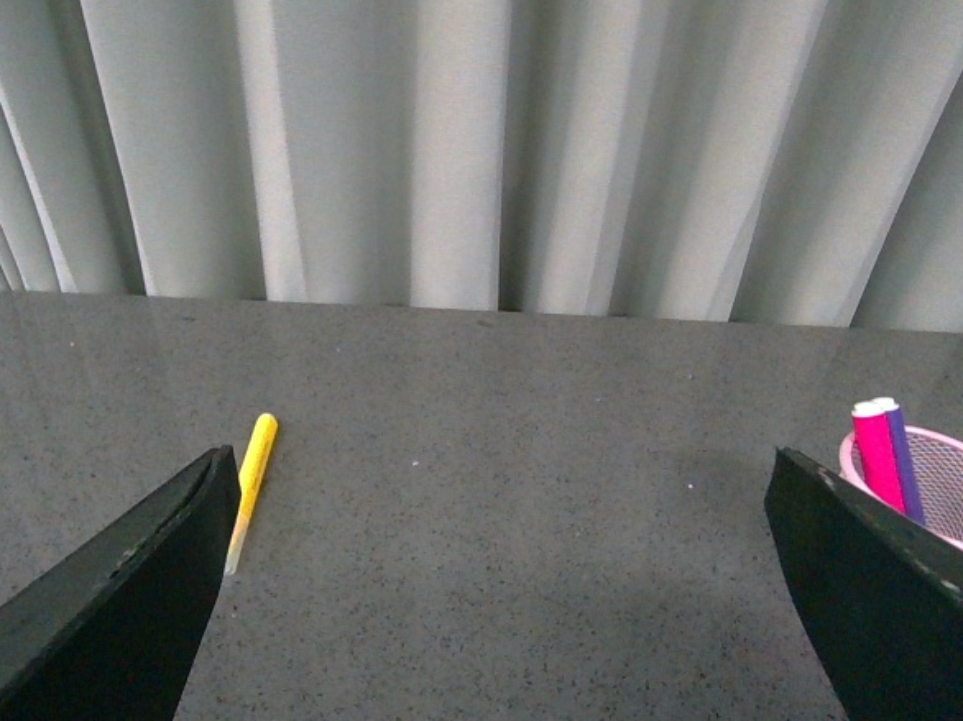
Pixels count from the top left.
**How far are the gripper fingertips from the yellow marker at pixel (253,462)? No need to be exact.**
0.38 m

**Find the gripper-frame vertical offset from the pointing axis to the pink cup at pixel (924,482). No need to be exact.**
0.19 m down

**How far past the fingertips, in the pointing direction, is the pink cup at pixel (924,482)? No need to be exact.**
0.21 m

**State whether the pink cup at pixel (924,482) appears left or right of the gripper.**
Right

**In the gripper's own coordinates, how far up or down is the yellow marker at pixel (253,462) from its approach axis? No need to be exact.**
0.23 m down

